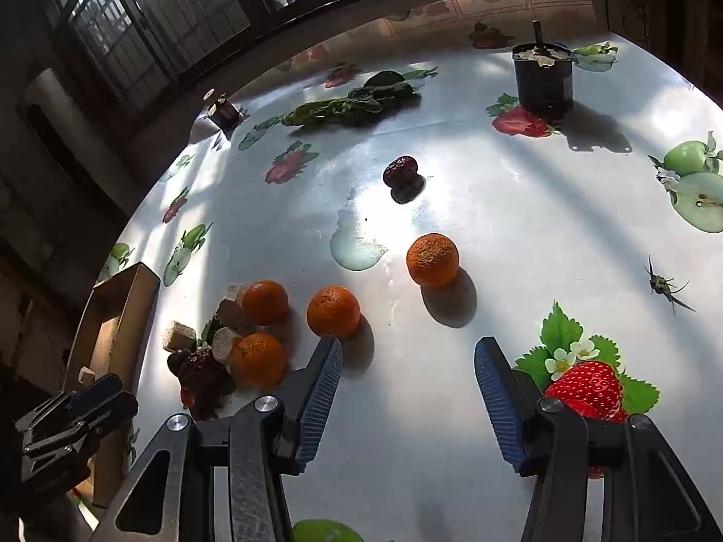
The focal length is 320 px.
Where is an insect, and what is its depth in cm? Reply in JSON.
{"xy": [661, 285], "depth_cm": 13.9}
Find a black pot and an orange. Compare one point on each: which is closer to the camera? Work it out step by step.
Black pot: pixel (543, 88), depth ≈ 23.8 cm
Orange: pixel (432, 259), depth ≈ 17.3 cm
Comparison: 17.3 < 23.8
Answer: orange
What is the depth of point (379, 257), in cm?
21.9
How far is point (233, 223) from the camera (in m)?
0.312
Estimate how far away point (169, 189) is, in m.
0.494
